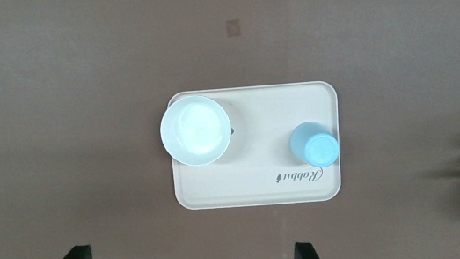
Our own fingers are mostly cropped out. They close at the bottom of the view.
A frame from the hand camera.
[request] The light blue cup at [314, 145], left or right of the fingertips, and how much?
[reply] It's 163 mm to the right.
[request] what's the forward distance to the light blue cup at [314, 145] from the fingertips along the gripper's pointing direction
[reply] It's 371 mm.
